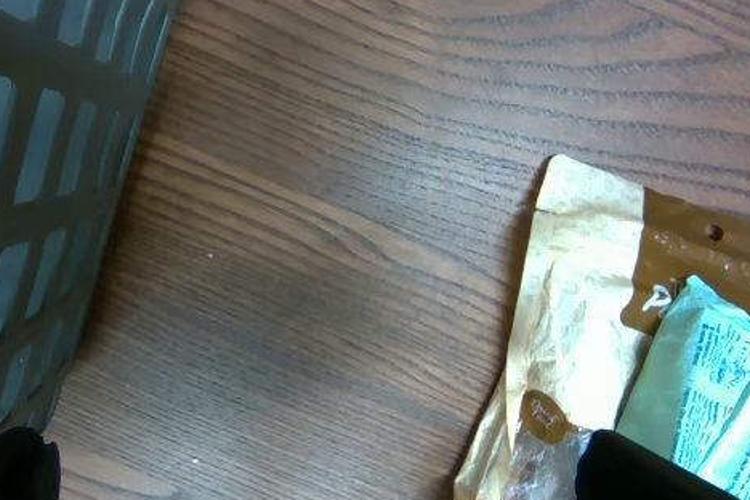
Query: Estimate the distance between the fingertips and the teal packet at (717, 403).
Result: 0.186 meters away.
